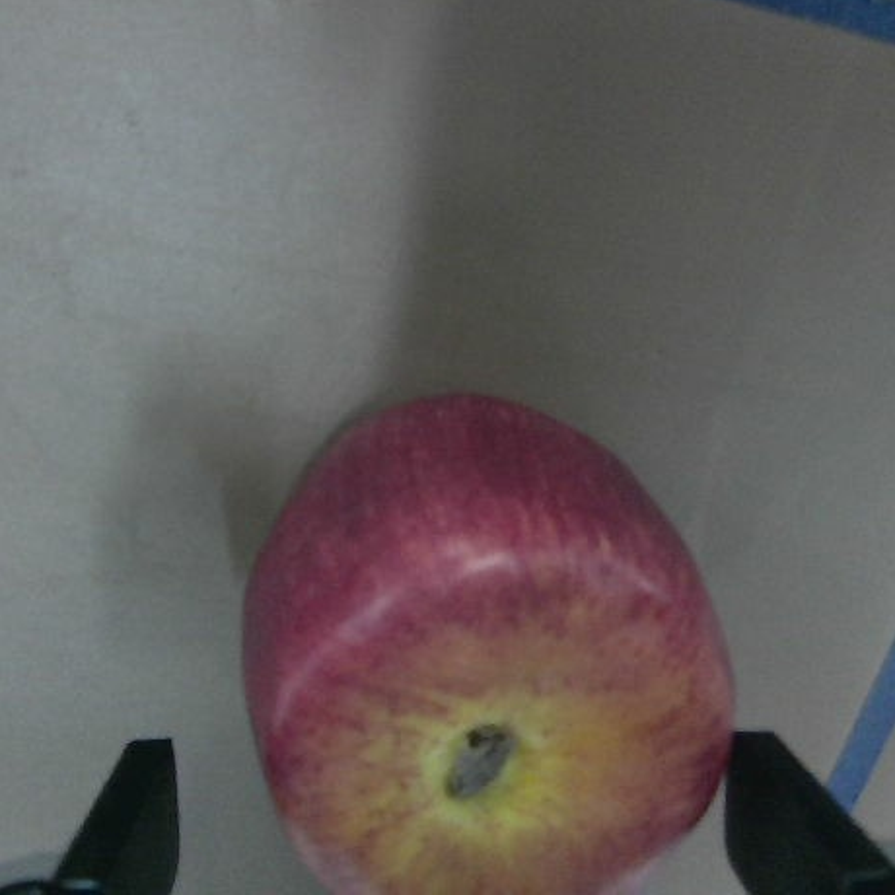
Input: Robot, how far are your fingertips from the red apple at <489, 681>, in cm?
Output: ~5.3 centimeters
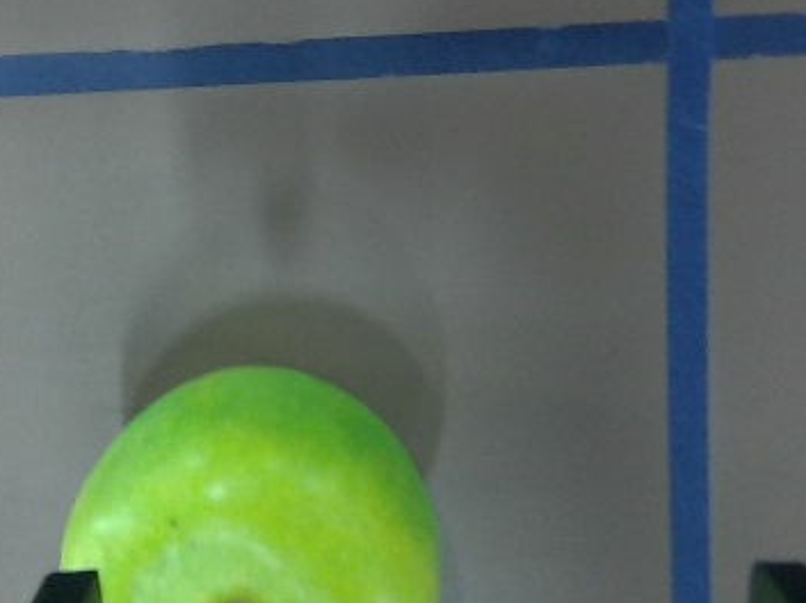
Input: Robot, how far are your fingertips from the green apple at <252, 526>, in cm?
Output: ~5.7 centimeters
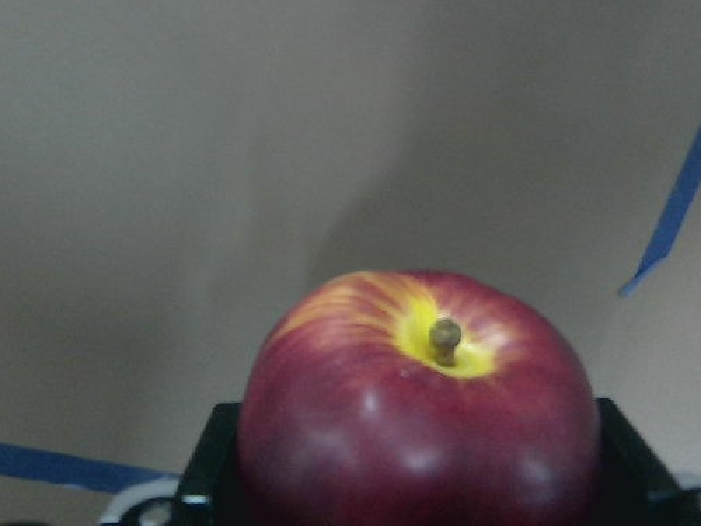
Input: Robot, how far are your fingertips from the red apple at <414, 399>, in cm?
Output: ~4.5 centimeters
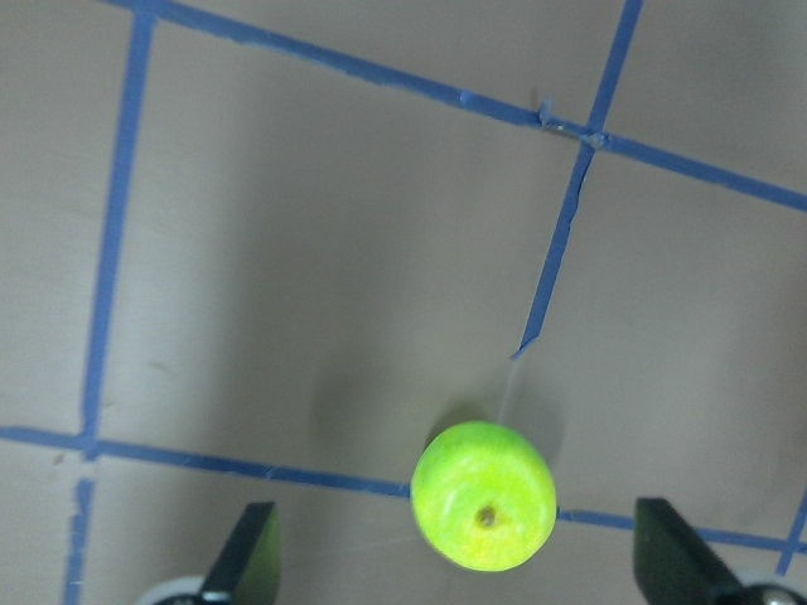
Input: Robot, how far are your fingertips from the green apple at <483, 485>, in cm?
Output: ~17.5 centimeters
